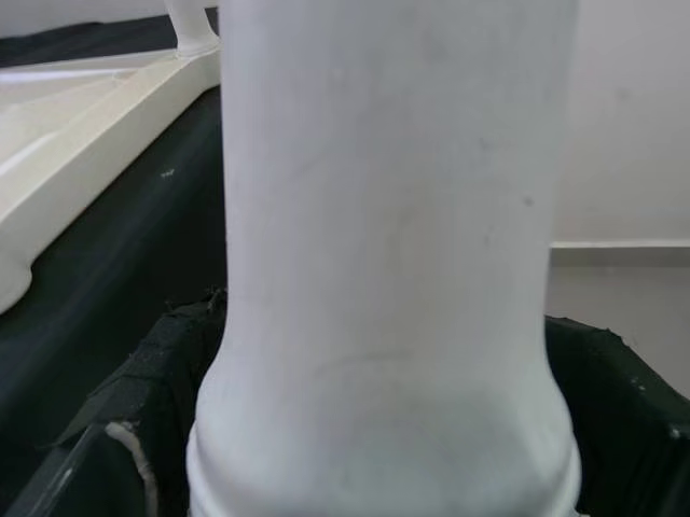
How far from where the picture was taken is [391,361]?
5.4 centimetres

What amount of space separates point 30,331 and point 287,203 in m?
0.276

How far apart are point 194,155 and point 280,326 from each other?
372 mm

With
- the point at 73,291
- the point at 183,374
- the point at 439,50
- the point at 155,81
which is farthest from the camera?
the point at 155,81

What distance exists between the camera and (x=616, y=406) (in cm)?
6.6

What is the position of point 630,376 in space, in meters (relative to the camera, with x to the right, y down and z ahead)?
(0.042, 0.018, 0.066)

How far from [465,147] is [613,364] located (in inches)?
1.77

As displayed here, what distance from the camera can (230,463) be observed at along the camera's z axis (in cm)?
6.1

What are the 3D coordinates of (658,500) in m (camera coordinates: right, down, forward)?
(0.043, 0.034, 0.061)

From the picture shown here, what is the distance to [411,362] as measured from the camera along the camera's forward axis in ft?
0.177

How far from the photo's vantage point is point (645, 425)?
0.202 feet

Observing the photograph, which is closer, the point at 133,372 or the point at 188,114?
the point at 133,372

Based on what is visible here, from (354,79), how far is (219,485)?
0.057 meters

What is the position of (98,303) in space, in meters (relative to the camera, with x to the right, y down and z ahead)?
(-0.158, 0.030, 0.272)

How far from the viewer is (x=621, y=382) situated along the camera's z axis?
0.216ft

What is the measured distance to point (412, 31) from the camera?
4.5cm

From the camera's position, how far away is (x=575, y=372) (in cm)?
7.4

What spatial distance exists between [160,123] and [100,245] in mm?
174

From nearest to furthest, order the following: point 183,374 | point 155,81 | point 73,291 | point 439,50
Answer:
point 439,50, point 183,374, point 73,291, point 155,81

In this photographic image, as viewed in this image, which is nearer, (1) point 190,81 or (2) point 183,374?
(2) point 183,374

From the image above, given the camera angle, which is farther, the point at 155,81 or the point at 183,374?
the point at 155,81

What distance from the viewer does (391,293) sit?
0.171 feet

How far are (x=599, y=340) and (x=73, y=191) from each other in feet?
1.216
